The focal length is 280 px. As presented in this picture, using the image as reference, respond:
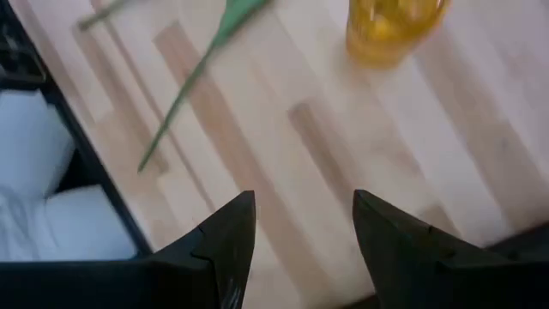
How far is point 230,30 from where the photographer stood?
0.966ft

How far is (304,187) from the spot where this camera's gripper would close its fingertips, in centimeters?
19.3

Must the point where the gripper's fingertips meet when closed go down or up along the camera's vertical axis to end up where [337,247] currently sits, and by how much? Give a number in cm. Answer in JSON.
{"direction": "down", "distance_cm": 8.2}

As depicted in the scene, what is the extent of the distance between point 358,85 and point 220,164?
173 mm

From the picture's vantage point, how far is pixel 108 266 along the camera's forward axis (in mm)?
35

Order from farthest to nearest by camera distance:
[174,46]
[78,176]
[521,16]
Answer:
[78,176] > [174,46] > [521,16]

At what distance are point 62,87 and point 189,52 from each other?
0.183 meters

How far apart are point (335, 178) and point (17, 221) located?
23.59 inches

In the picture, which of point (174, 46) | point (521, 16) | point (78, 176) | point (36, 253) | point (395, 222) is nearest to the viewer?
point (395, 222)

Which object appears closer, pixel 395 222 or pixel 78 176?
pixel 395 222

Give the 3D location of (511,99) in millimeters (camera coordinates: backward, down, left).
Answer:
(-250, -51, -213)

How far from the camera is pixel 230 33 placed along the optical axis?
29.7 cm

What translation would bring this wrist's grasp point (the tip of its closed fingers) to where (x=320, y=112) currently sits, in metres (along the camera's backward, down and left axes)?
(-0.178, -0.063, -0.033)

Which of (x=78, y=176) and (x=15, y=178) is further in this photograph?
(x=78, y=176)

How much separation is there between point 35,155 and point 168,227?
1.332 feet

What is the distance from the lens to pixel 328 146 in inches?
11.41

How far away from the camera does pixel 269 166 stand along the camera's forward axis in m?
0.306

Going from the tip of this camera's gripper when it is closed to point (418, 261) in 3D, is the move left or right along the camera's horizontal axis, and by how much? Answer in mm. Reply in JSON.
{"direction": "right", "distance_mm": 22}

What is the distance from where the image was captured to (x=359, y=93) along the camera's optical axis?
27.7 centimetres

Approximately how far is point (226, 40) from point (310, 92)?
0.353 ft

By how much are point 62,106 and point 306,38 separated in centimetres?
32.0

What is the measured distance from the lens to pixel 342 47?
0.903 feet

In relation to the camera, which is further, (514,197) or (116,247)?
(116,247)

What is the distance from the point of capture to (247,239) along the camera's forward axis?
0.284 ft

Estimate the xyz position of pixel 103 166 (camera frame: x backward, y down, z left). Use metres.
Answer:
(-0.351, 0.015, 0.223)

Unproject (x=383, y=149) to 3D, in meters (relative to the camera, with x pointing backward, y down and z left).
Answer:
(-0.279, -0.005, -0.106)

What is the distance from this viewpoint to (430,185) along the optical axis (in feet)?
0.899
